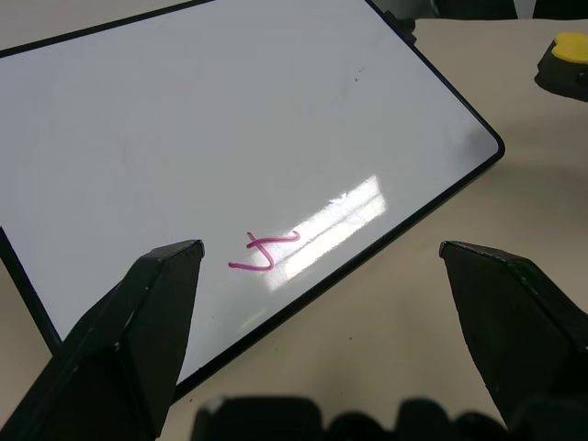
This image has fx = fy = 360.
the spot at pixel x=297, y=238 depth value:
18.4 centimeters
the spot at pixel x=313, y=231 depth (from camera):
18.8 centimeters
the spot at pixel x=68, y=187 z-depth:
16.8 centimeters
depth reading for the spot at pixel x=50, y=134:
17.6 centimeters
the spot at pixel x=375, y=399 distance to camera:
14.2 centimeters
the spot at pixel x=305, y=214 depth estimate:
19.0 centimeters
